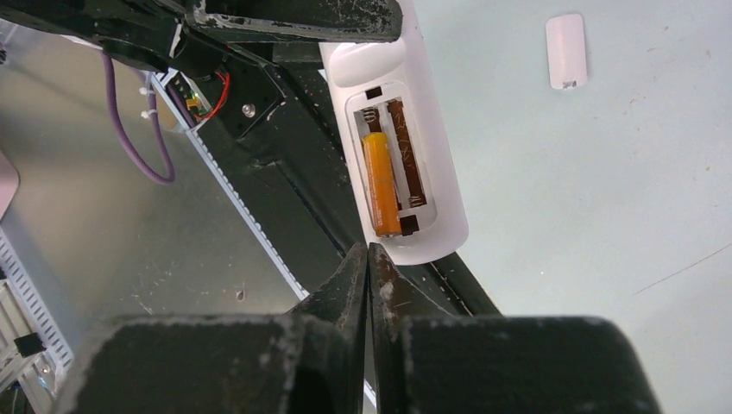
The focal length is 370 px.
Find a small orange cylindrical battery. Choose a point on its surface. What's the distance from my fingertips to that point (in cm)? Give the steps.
Where the fingertips would meet: at (367, 251), depth ≈ 14.9 cm
Small orange cylindrical battery: at (385, 210), depth ≈ 15.1 cm
Ahead = object depth - fingertip depth = 15.1 - 14.9 = 0.2 cm
Right of the fingertips ≈ 0.7 cm
Down from the fingertips ≈ -1.6 cm
Total distance = √(ahead² + right² + down²) = √(0.2² + 0.7² + (-1.6)²) = 1.8 cm
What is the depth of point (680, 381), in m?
0.293
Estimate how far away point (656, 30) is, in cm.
28.6
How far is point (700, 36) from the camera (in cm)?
27.8
